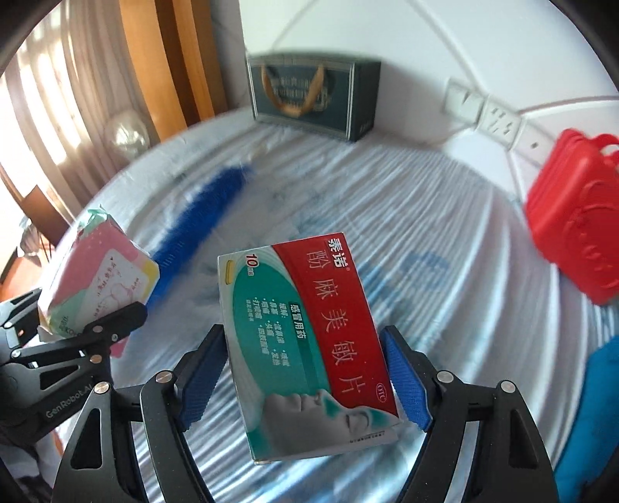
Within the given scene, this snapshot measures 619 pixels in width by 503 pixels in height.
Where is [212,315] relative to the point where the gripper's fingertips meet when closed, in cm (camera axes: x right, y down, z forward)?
(-10.6, 2.2, 12.3)

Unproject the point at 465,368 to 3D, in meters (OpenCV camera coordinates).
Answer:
(0.179, 0.117, 0.202)

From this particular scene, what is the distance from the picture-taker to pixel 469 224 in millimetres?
312

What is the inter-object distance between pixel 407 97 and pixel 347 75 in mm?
152

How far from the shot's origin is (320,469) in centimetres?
16.1

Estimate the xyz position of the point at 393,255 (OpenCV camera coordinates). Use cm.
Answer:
(11.2, -1.1, 28.7)

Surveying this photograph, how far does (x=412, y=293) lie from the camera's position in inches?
10.12

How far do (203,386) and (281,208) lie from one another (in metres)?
0.289

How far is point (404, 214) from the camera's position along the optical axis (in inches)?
12.71

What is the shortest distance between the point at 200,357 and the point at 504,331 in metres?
0.330

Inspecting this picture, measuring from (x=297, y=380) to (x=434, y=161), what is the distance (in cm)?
48.2

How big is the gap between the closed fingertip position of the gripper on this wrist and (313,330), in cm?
2.5

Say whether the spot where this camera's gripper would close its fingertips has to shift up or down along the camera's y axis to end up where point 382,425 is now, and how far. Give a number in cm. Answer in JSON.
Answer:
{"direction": "down", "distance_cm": 3.6}

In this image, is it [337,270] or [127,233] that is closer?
[337,270]

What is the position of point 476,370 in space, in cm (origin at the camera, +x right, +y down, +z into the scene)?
(19.4, 12.1, 19.8)

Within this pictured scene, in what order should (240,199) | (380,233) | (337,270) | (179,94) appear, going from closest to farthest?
(337,270) < (380,233) < (240,199) < (179,94)

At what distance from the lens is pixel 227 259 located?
0.392ft

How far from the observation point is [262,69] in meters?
0.376

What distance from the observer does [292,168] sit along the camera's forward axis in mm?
391

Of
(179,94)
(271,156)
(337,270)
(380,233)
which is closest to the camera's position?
(337,270)

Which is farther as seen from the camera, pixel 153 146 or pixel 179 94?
pixel 153 146

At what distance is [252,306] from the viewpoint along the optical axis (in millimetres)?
109

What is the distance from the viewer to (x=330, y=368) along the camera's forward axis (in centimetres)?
9.7

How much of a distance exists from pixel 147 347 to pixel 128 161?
1254 mm

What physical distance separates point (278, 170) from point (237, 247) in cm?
16.9

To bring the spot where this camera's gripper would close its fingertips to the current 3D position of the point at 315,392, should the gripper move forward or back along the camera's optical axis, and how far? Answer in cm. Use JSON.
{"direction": "back", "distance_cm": 3.7}

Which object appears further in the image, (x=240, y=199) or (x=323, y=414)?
(x=240, y=199)
